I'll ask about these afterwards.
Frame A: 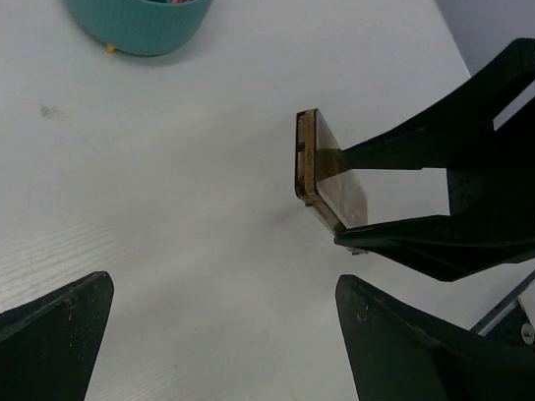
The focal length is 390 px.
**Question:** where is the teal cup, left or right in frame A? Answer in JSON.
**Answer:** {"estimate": "left"}

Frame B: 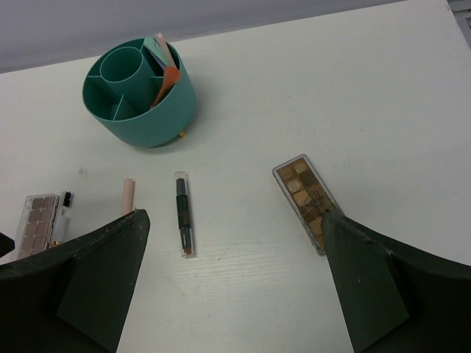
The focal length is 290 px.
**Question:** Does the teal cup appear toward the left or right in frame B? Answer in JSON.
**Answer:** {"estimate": "left"}

